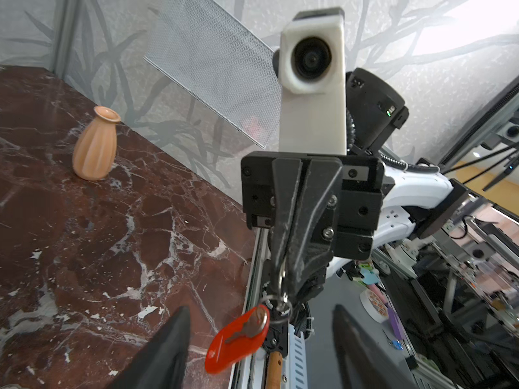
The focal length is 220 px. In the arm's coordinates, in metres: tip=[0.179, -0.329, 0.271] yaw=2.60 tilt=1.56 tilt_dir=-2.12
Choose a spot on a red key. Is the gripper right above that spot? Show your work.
Red key: at (236, 339)
Where the gripper would land: (258, 320)
Offset right in the picture ≈ 0.004 m
Offset up in the picture ≈ 0.007 m (measured in the arm's xy plane; from this camera angle, the point appears below the landing spot)
Picture right, in the arm's axes = (cos(yaw), sin(yaw)) = (cos(2.60), sin(2.60)) = (-0.857, 0.516)
Picture up, in the arm's axes = (-sin(yaw), cos(yaw)) = (-0.516, -0.857)
Move = offset right * picture right + offset up * picture up = 0.004 * (-0.857, 0.516) + 0.007 * (-0.516, -0.857) = (-0.007, -0.004) m
Target = tip + move = (0.179, -0.329) + (-0.007, -0.004) = (0.172, -0.333) m
Distance to move = sqrt((-0.007)^2 + (-0.004)^2) = 0.008 m
Lined up (within 0.02 m)? 0.008 < 0.02, so yes
